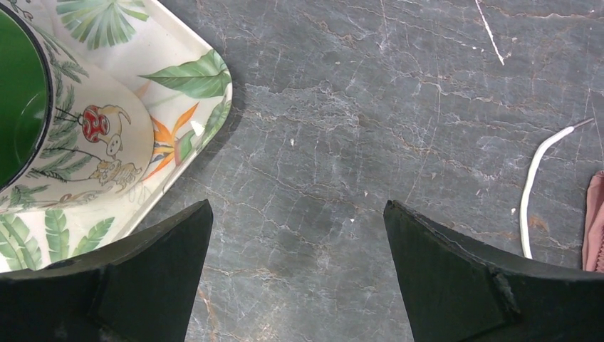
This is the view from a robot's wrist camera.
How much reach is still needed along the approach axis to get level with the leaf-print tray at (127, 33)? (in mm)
159mm

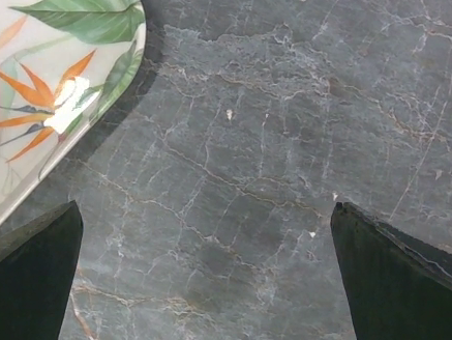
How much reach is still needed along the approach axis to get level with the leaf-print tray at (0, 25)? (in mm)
130mm

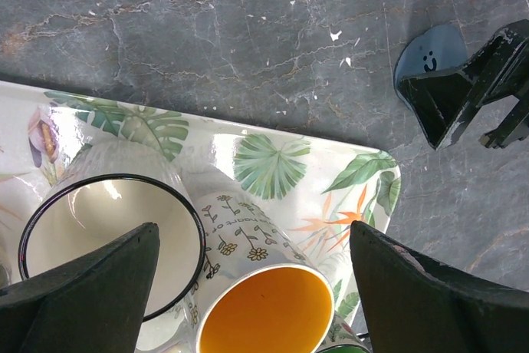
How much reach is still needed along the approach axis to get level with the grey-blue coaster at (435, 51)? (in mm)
215mm

